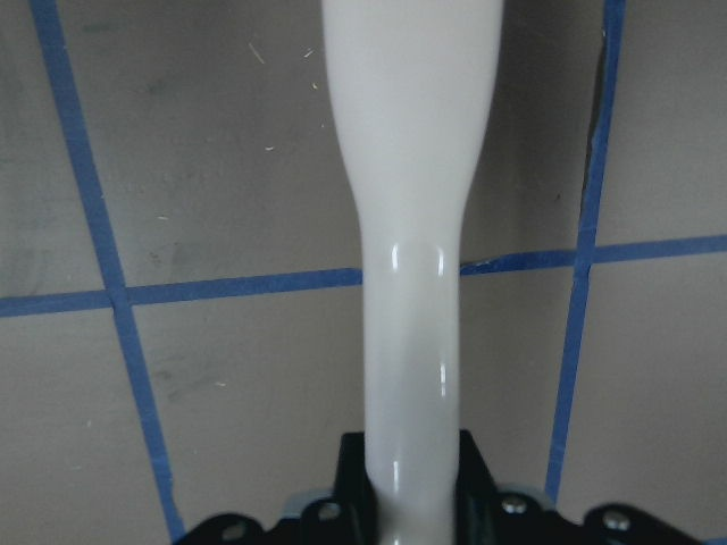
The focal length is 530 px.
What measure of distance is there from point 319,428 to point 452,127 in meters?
0.218

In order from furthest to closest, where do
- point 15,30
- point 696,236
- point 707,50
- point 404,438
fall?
point 696,236 → point 707,50 → point 15,30 → point 404,438

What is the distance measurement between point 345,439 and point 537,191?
16.3cm

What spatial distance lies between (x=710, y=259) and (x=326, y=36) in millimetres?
254

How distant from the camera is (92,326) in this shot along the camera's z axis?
26.2cm

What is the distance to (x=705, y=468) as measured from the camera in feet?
1.148

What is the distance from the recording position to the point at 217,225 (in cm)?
24.8

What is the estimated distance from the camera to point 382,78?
0.125 metres

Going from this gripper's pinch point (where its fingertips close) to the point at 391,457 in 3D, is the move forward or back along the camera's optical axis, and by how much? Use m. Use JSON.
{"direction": "back", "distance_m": 0.027}

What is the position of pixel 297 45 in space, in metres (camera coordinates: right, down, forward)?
(-0.028, -0.096, 0.221)

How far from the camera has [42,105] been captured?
219mm

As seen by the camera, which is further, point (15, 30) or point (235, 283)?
point (235, 283)

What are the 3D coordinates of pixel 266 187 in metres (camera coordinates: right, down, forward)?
(-0.045, -0.040, 0.243)

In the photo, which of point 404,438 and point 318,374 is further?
point 318,374

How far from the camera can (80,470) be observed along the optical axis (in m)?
0.297

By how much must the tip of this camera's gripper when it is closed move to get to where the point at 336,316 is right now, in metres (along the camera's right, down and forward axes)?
(-0.027, -0.036, 0.114)

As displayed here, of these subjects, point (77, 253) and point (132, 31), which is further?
point (77, 253)

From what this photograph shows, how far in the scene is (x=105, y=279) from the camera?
0.831 ft

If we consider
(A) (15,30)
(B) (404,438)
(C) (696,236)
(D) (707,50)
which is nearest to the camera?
(B) (404,438)

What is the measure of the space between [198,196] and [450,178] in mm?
147

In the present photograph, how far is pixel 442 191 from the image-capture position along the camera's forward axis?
0.435 ft

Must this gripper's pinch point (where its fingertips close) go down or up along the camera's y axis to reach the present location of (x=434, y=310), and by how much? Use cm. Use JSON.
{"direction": "up", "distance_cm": 4.9}

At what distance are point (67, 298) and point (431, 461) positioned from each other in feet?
0.672

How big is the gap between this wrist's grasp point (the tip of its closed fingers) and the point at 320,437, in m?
0.154

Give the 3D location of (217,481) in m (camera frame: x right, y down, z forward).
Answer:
(-0.087, 0.122, 0.311)

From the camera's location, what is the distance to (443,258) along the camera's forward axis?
134 millimetres

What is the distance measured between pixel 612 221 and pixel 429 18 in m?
0.185
